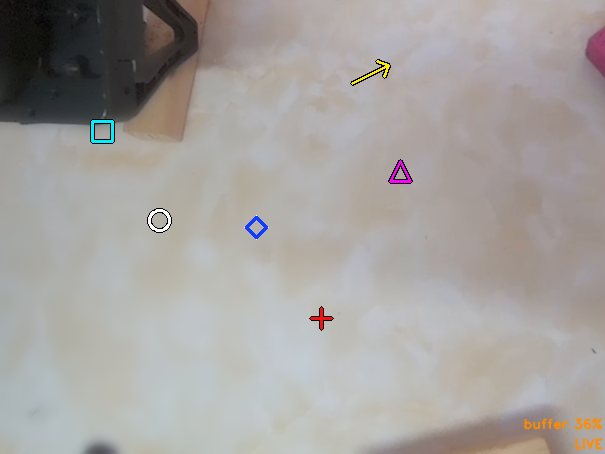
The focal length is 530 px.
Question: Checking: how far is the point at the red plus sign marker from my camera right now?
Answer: 23.4 centimeters

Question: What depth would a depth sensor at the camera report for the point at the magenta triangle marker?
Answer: 22.8 centimeters

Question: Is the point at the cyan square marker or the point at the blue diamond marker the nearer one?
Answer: the point at the blue diamond marker

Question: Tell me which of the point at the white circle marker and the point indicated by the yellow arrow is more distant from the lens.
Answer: the point at the white circle marker

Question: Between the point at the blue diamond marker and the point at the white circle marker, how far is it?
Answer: 5.4 centimeters

